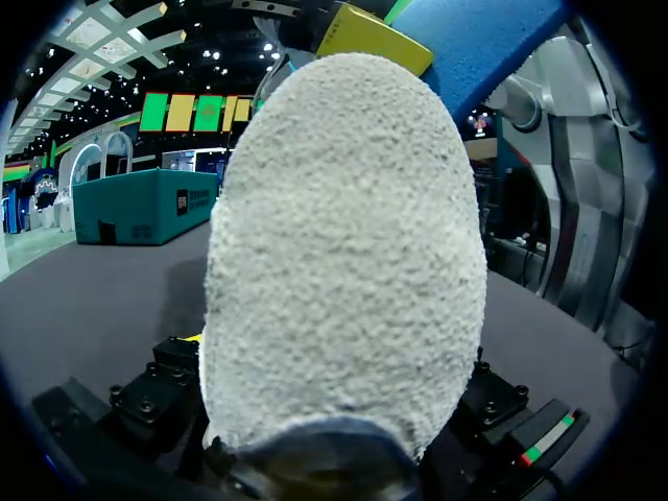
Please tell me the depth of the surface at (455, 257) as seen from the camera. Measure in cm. 4.4 cm
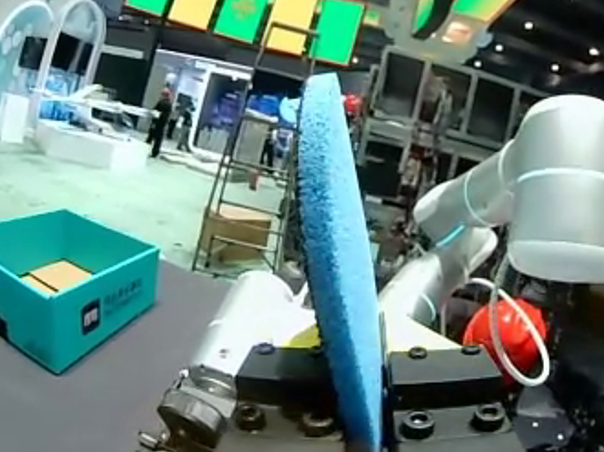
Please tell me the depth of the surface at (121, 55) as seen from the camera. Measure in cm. 643.9 cm
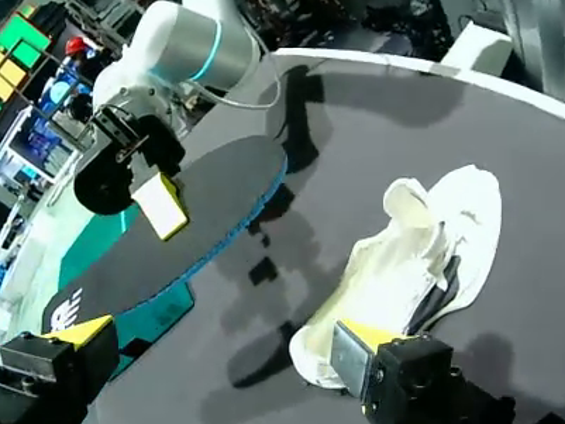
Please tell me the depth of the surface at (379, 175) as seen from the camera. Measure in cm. 42.9 cm
